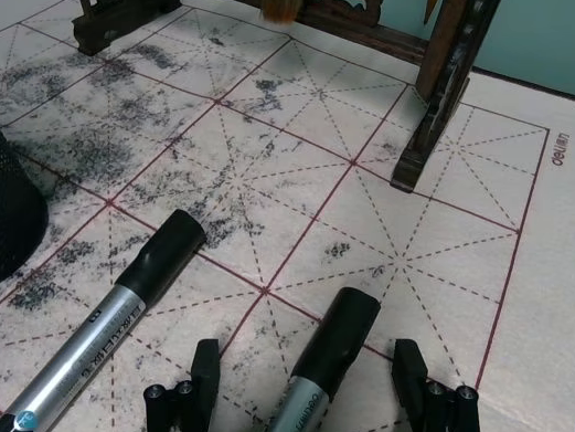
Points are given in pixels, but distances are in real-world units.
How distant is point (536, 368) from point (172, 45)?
315 mm

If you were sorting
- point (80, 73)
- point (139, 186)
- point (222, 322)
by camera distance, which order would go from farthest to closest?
point (80, 73) > point (139, 186) > point (222, 322)

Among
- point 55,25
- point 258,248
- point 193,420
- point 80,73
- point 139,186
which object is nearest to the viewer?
point 193,420

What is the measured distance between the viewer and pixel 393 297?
20.8 cm

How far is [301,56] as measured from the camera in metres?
0.331

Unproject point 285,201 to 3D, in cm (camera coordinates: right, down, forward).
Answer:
(-0.1, -0.8, 24.1)

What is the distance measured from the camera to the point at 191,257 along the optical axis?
0.712 ft

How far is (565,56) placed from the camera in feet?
1.016

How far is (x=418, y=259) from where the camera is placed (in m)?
0.221

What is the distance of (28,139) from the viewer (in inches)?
10.38

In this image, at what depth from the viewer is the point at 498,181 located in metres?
0.257

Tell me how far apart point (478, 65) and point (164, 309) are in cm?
30.1

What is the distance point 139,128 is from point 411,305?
0.193 metres

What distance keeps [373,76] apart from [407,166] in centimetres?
10.9

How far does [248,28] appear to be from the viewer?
353 mm

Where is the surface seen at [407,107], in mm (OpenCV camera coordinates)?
(83, -75, 300)

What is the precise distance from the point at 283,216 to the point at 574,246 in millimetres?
155

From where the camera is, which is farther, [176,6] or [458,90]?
[176,6]

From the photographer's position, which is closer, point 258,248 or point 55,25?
point 258,248

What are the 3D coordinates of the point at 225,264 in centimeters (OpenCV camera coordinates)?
(-3.1, 2.4, 21.5)

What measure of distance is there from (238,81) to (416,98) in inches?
4.98

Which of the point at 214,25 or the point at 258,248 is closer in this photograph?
the point at 258,248

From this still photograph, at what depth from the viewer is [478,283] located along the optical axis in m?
0.213
